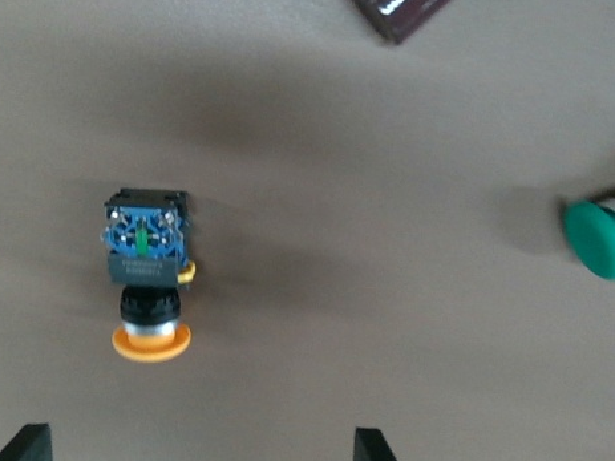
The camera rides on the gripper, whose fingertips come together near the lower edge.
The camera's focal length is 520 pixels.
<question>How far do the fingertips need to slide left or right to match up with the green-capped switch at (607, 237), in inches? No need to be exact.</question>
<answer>7 in to the right</answer>
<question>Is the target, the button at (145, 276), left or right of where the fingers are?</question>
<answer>left</answer>
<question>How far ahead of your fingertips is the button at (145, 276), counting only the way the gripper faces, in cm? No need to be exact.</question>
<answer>8 cm</answer>
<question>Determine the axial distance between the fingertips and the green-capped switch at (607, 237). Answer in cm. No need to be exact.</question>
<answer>6 cm</answer>
